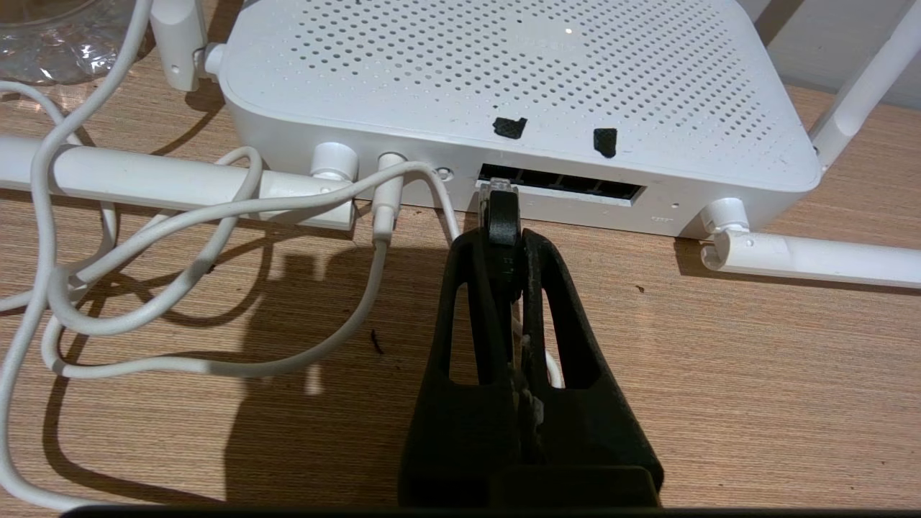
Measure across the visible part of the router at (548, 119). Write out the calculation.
True span ≈ 20.2 cm
Edges: (234, 119), (799, 119)
Apparent span = 799 − 234 = 565 px
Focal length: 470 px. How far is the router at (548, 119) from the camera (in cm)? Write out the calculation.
Distance = focal length × true span / apparent span = 470 × 20.2 / 565 = 16.8 cm
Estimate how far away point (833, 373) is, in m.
0.163
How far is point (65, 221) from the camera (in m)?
0.149
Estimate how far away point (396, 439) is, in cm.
13.3
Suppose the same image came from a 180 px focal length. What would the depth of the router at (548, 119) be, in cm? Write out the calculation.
Distance = focal length × true span / apparent span = 180 × 20.2 / 565 = 6.4 cm
